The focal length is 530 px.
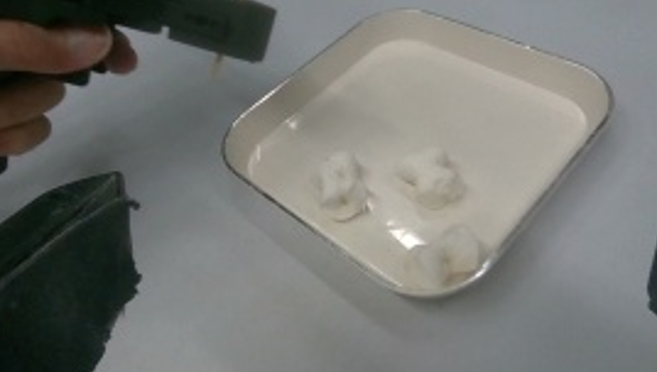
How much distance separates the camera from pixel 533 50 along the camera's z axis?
268 mm

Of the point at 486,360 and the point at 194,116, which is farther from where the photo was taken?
the point at 194,116

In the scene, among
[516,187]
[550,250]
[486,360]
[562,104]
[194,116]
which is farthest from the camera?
[194,116]

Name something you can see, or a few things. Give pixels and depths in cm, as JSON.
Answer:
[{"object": "shallow white tray", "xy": [552, 79], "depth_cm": 26.6}]

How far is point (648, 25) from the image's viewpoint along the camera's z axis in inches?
11.42

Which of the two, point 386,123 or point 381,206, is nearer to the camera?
point 381,206

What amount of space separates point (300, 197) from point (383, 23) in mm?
125

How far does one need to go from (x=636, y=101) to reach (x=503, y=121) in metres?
0.07

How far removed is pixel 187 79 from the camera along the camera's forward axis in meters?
0.34

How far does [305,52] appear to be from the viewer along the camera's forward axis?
0.34 m

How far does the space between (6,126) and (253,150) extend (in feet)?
0.38

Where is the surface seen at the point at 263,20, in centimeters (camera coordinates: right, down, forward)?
(-2.6, -6.7, 21.3)

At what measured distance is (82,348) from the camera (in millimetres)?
73

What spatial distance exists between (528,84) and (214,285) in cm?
18.8

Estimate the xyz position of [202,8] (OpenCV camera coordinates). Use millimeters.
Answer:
(-50, -70, 207)

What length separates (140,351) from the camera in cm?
23.0

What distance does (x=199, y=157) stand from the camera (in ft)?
0.97

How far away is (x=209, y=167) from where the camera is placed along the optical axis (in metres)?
0.29
